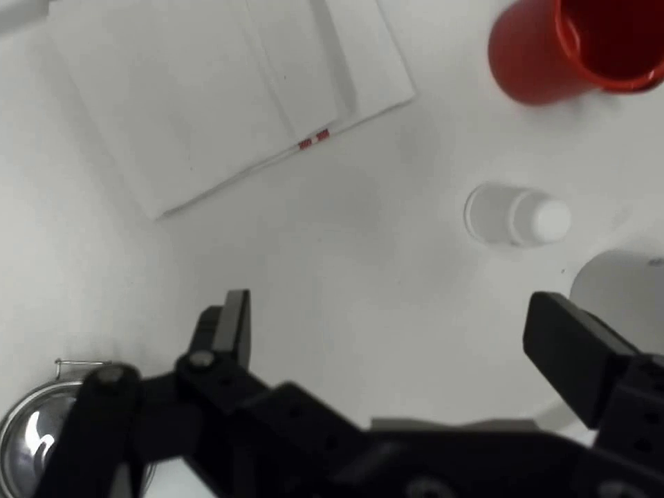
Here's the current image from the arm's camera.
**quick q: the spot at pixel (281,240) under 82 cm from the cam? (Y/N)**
Y

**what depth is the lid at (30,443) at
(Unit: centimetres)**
30.3 cm, roughly.

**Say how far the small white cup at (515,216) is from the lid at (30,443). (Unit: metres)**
Roughly 0.343 m.

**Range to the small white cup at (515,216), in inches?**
Estimated at 13.6 in.

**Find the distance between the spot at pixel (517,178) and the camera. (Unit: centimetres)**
40.2 cm from the camera.

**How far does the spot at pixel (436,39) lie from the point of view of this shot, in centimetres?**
I'd say 37.6 cm.

